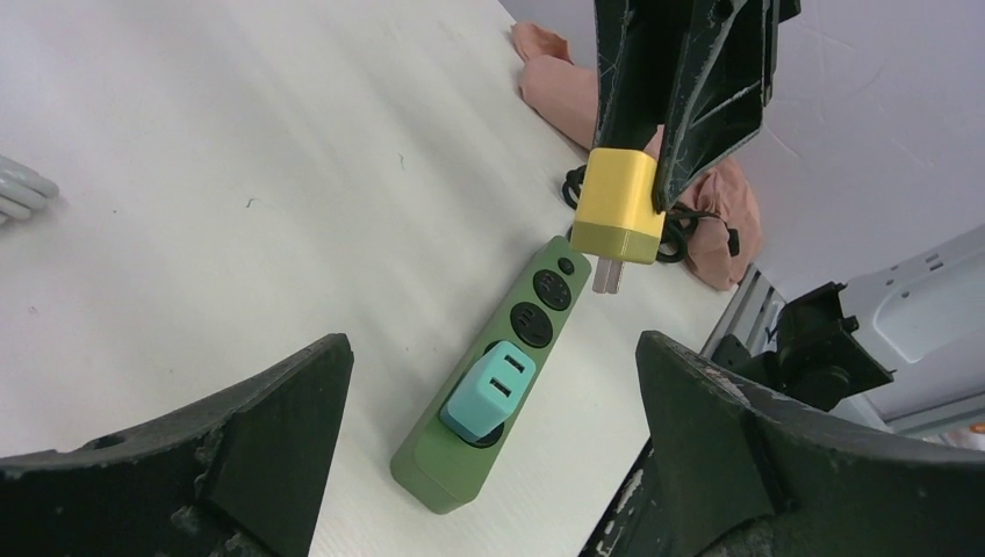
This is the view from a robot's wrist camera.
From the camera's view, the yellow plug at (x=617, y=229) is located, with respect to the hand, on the right.
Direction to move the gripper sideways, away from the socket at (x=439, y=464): right.
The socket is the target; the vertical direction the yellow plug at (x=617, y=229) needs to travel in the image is down.
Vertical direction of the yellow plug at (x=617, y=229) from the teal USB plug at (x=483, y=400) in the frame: up
